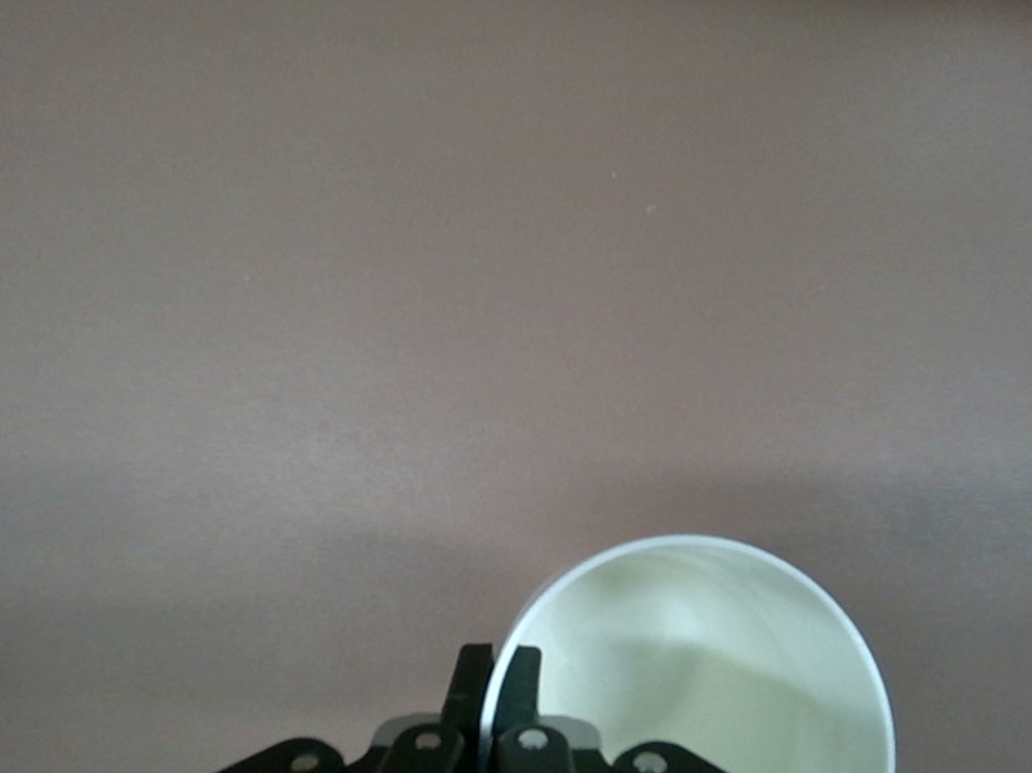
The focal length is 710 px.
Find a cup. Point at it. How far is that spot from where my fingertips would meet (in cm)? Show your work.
Where the fingertips would meet: at (497, 712), depth ≈ 16.4 cm
Cup: at (695, 642), depth ≈ 20.2 cm
Forward = object depth − fingertip depth = 20.2 − 16.4 = 3.8 cm
Right of the fingertips ≈ 5.4 cm
Down from the fingertips ≈ -0.6 cm
Straight-line distance = √(forward² + right² + down²) = √(3.8² + 5.4² + (-0.6)²) = 6.6 cm
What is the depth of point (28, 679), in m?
0.294
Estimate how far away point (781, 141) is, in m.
0.301
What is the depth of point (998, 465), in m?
0.289
